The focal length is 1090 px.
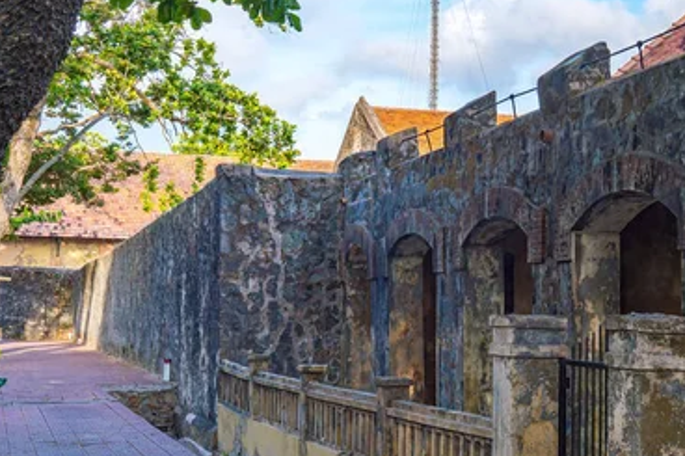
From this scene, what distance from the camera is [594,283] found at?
991 centimetres

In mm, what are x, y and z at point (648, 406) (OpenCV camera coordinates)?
(1502, 877, 5342)

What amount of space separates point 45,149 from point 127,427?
11657mm

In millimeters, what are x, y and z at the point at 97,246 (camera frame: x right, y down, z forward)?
(-9531, 727, 42541)

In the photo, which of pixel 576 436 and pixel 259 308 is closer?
pixel 576 436

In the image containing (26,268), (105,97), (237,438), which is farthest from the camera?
(26,268)

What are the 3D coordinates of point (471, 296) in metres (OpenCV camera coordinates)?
(1.44, 0.77, 12.15)

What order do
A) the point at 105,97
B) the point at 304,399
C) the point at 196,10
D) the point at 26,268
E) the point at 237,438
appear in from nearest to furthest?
the point at 196,10 → the point at 304,399 → the point at 237,438 → the point at 105,97 → the point at 26,268

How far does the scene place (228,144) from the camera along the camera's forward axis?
65.6ft

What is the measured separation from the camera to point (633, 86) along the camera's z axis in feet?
30.3

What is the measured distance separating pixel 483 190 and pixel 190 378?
6.95 meters

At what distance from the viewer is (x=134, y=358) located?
24069 millimetres

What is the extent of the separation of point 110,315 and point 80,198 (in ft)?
14.0

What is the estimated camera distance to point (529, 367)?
687 cm

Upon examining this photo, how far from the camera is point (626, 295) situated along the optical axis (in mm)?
12764

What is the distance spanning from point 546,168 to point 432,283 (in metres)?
5.17

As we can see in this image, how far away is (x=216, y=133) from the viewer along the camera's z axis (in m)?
20.1

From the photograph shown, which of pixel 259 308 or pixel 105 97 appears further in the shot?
pixel 105 97

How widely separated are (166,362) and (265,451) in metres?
7.18

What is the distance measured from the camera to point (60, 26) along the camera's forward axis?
22.8 feet

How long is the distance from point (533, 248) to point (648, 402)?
5190 millimetres

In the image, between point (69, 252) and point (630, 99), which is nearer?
point (630, 99)

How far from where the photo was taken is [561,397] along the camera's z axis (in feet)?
22.6
